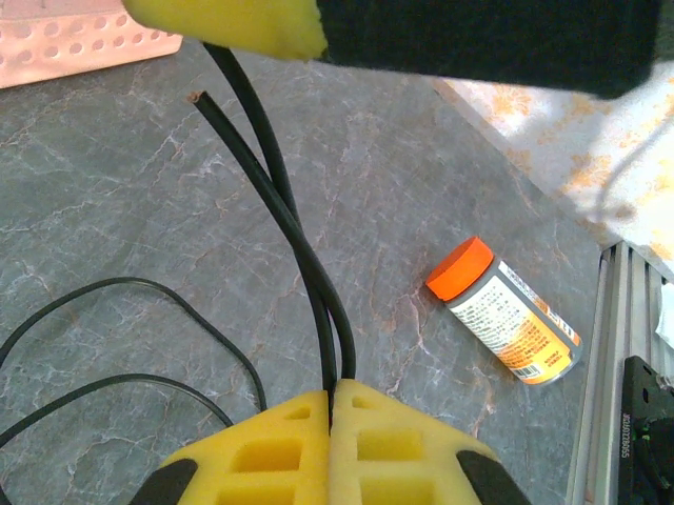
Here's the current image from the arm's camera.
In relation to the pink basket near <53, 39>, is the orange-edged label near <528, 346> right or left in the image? Right
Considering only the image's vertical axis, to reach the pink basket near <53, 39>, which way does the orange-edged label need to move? Up
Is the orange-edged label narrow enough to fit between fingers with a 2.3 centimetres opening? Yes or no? No
